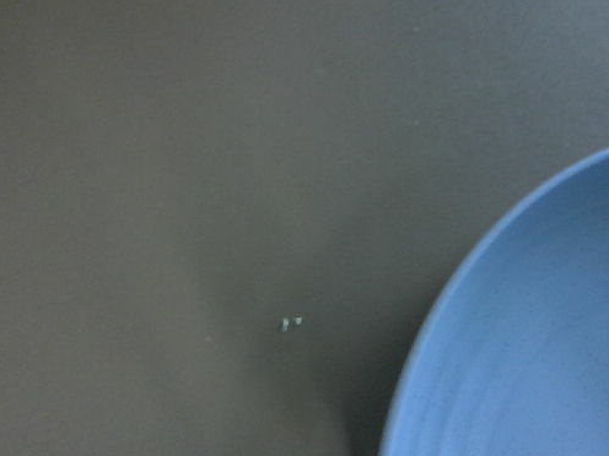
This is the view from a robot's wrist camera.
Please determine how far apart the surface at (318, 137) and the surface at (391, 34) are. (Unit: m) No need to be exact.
~0.04 m.
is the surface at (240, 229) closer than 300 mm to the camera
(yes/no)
Yes.
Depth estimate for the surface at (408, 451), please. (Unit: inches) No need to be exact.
~6 in.
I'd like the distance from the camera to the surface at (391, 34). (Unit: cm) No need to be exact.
~18 cm.
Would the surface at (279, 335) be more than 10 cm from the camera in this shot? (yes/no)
Yes.
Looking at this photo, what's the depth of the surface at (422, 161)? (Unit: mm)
~177 mm.
